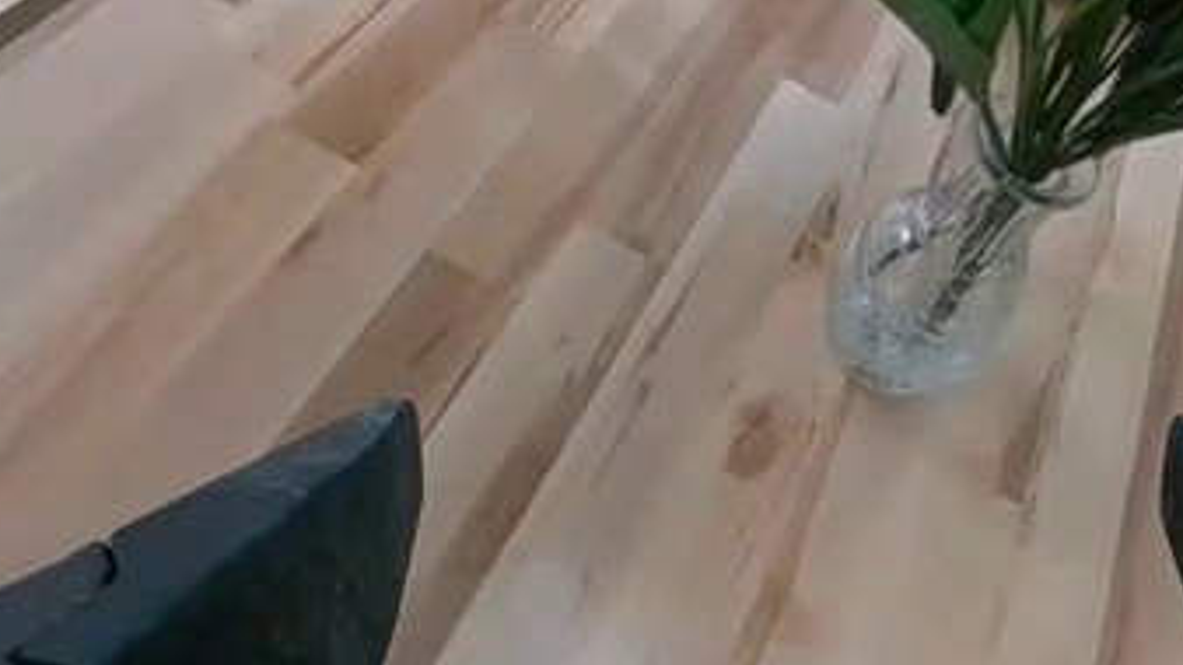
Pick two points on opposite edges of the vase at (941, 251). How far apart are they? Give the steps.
Actual span: about 6.6 cm
Opposite edges: (878, 213), (1018, 299)
Apparent span = sqrt((1018 - 878)^2 + (299 - 213)^2) = 164 px
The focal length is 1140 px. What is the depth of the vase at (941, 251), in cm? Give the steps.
Distance from the camera = focal length * actual span / apparent span = 1140 * 6.6 / 164 = 45.9 cm
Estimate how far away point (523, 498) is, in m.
0.414
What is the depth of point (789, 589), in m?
0.422
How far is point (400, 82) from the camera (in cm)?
50.9
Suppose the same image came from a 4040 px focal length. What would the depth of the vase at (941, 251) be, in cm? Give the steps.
Distance from the camera = focal length * actual span / apparent span = 4040 * 6.6 / 164 = 162.6 cm
